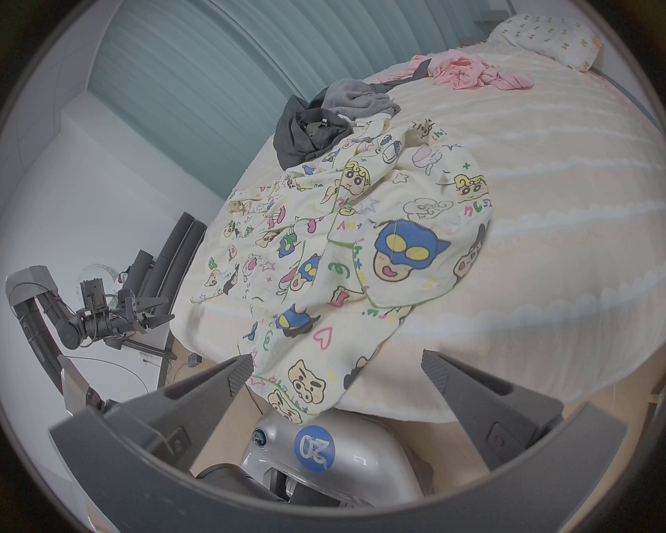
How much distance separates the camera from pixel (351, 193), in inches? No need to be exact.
8 in
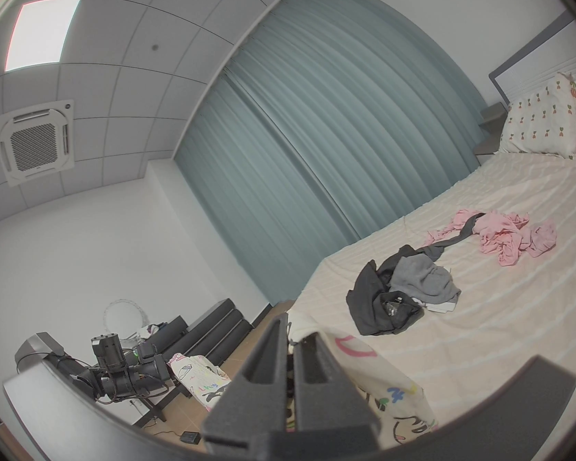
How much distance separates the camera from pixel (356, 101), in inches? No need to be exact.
49 in
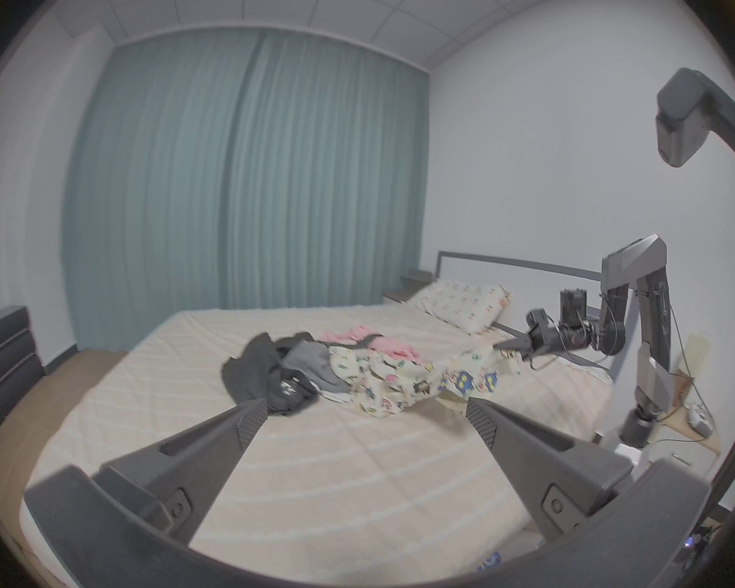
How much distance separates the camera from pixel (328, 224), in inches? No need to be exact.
65 in
